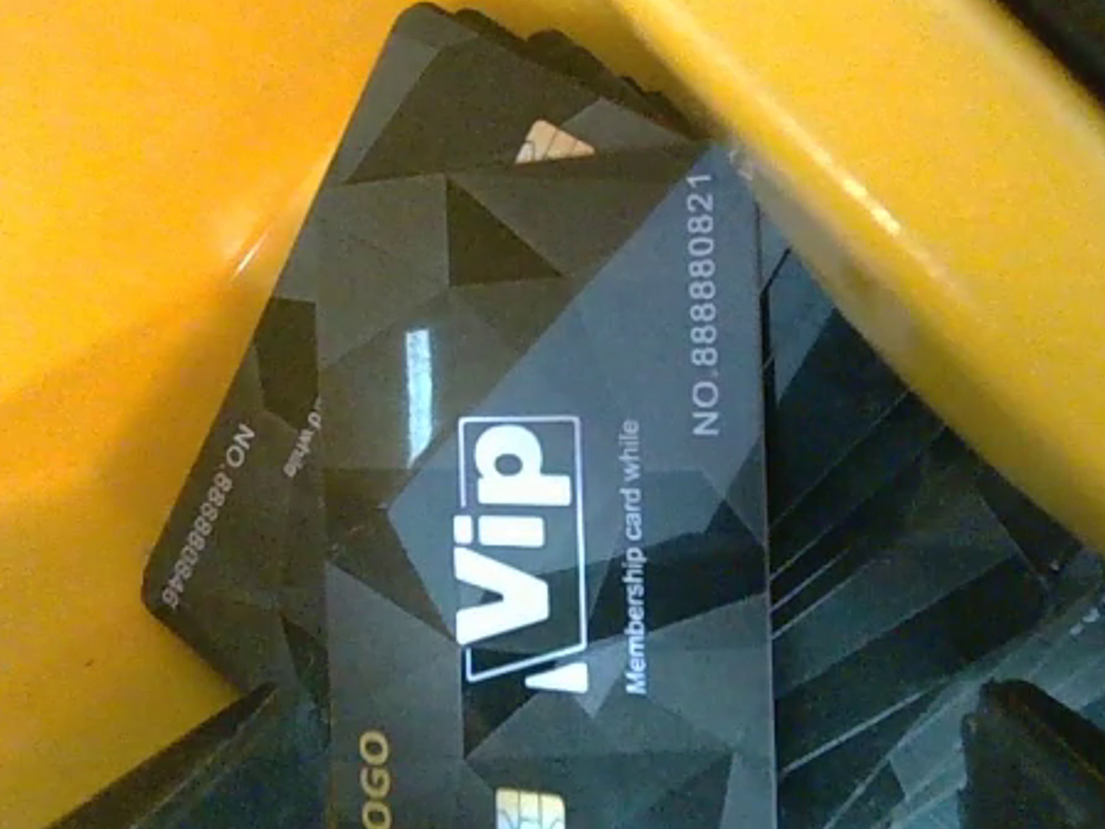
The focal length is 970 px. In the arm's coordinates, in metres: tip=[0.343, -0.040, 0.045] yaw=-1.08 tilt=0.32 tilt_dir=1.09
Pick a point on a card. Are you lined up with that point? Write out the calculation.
Card: at (553, 768)
Going straight down, the gripper lands at: (657, 695)
Offset right in the picture ≈ -0.012 m
Offset up in the picture ≈ -0.010 m
Picture right, in the arm's axes = (cos(yaw), sin(yaw)) = (cos(-1.08), sin(-1.08)) = (0.471, -0.882)
Picture up, in the arm's axes = (-sin(yaw), cos(yaw)) = (0.882, 0.471)
Move = offset right × picture right + offset up × picture up = -0.012 × (0.471, -0.882) + (-0.010) × (0.882, 0.471) = (-0.014, 0.006) m
New position = tip + move = (0.343, -0.040) + (-0.014, 0.006) = (0.329, -0.034) m
Length of the move = √((-0.014)² + 0.006²) = 0.015 m
Lined up (within 0.02 m)? 0.015 < 0.02, so yes
